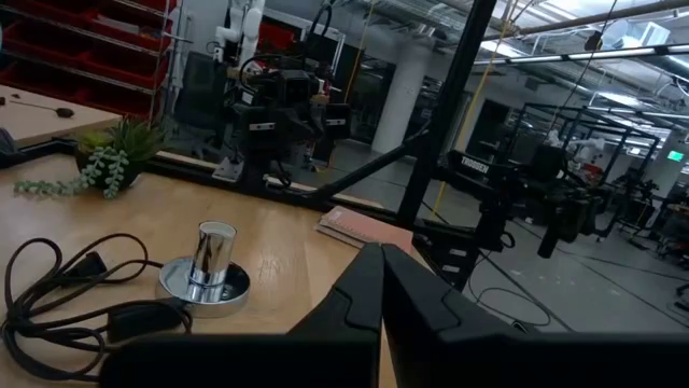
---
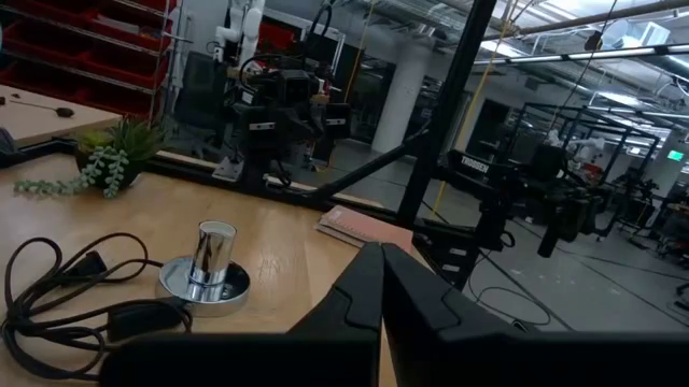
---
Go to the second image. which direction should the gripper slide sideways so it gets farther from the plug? Right.
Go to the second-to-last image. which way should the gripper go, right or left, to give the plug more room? Right.
